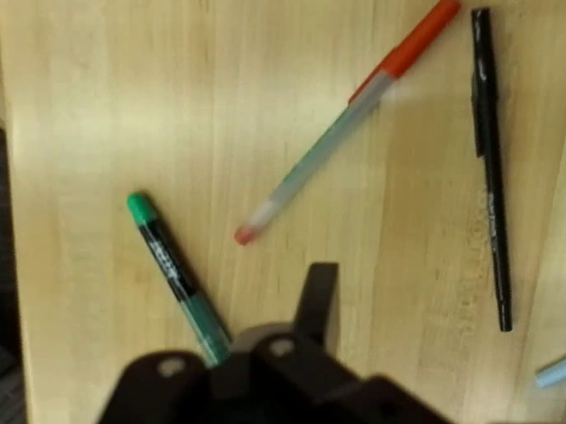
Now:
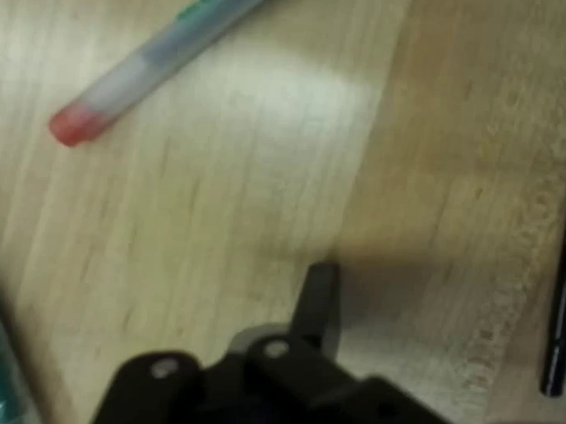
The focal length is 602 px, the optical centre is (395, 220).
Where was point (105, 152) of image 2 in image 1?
[259, 244]
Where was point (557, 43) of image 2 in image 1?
[466, 153]
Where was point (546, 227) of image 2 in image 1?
[483, 243]
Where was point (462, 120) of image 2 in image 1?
[427, 198]
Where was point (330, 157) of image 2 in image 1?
[365, 227]
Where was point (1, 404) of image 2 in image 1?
hidden
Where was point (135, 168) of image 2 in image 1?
[274, 249]
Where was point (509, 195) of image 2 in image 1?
[460, 231]
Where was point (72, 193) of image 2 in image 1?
[247, 266]
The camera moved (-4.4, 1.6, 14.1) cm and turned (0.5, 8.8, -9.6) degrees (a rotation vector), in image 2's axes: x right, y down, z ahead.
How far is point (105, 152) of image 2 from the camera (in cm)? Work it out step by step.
In image 1: (259, 244)
Lens distortion: small
Without the rotation = (259, 244) rotated by (-0.5, -8.8, 9.6) degrees = (155, 218)
Parallax in y = 218 − 152 = 66 px
Pixels from centre = 218 − 220 = -2 px
Depth = (focal length × move down − pixels from centre × move ahead) / parallax = (602 × 1.6 − (-2) × 14.1) / 66 = (963.2 − (-28.2)) / 66 = 991.4 / 66 = 15.0 cm
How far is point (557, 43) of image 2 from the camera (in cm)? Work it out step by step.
In image 1: (466, 153)
Lens distortion: small
Without the rotation = (466, 153) rotated by (-0.5, -8.8, 9.6) degrees = (383, 164)
Parallax in x = 383 − 557 = -174 px
Pixels from centre = 383 − 395 = -12 px
Depth = (focal length × move right − pixels from centre × move ahead) / parallax = (602 × (-4.4) − (-12) × 14.1) / (-174) = (-2648.8 − (-169.2)) / (-174) = -2479.6 / (-174) = 14.3 cm
